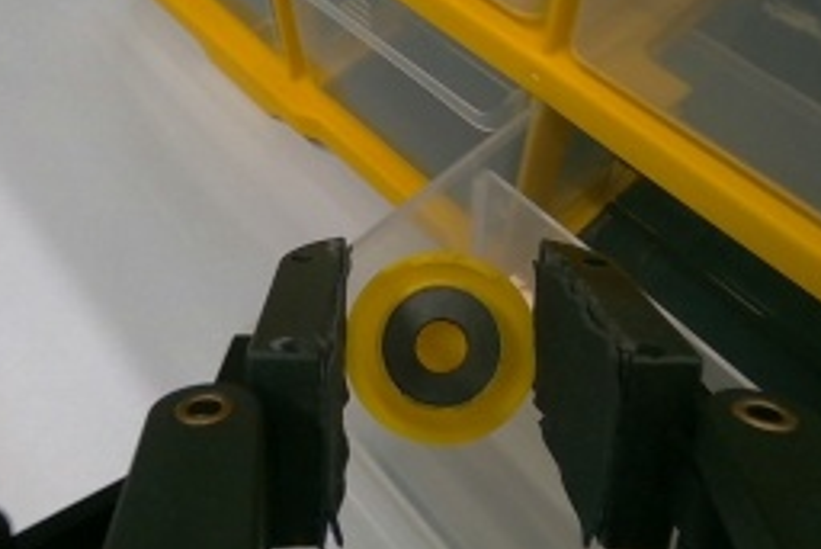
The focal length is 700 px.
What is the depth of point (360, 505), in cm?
22.6
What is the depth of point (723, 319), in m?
0.233
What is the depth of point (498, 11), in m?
0.172
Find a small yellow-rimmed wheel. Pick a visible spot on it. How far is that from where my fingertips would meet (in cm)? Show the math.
Where the fingertips would meet: at (426, 284), depth ≈ 11.2 cm
Small yellow-rimmed wheel: at (440, 319), depth ≈ 8.9 cm
Ahead = object depth - fingertip depth = 8.9 - 11.2 = -2.3 cm
Right of the fingertips ≈ 0.0 cm
Down from the fingertips ≈ 0.3 cm
Distance = sqrt(ahead^2 + right^2 + down^2) = sqrt((-2.3)^2 + 0.0^2 + 0.3^2) = 2.3 cm
